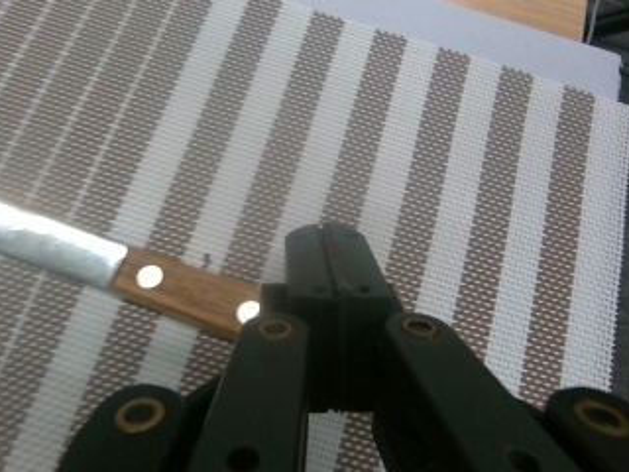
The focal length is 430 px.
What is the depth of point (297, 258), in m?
0.089
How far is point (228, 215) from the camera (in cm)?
12.6
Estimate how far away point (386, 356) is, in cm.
7.1
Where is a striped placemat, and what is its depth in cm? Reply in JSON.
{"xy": [197, 124], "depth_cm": 13.3}
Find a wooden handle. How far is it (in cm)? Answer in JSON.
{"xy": [197, 295], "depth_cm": 10.8}
